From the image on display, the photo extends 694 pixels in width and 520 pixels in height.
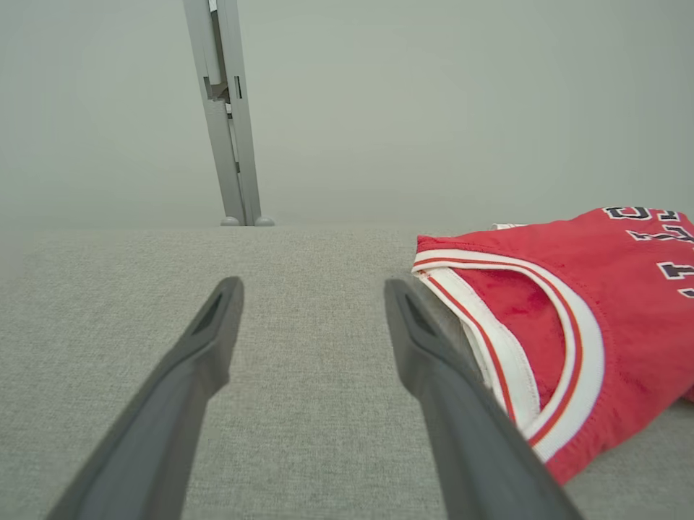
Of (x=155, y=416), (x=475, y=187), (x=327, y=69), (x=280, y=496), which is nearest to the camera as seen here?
(x=155, y=416)

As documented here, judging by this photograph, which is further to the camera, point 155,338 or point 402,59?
point 402,59

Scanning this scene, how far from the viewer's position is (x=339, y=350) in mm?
248

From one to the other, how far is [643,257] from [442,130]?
0.464m

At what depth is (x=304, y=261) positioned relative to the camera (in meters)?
0.344

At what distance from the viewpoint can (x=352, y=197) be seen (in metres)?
0.709

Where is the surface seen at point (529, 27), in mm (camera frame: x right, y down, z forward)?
(283, -362, 581)

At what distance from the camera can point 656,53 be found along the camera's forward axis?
615 mm

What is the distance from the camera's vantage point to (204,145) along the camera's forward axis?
0.637m

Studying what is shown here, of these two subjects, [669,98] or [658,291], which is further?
[669,98]

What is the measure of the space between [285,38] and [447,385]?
0.626m

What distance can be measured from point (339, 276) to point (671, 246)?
0.233 metres

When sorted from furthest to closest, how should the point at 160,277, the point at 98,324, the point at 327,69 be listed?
the point at 327,69
the point at 160,277
the point at 98,324

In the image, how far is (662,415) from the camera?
223 mm

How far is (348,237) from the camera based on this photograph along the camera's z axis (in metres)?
0.389

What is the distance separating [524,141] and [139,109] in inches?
27.17

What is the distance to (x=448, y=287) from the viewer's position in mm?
277

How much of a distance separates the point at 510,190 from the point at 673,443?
57.8cm

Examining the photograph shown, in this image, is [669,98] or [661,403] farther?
[669,98]

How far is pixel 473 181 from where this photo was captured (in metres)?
0.708

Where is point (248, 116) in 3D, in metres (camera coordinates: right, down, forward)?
(-0.174, -0.255, 0.617)

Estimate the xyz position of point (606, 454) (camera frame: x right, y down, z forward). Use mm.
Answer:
(137, 103, 202)

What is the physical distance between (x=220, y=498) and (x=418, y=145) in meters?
0.622
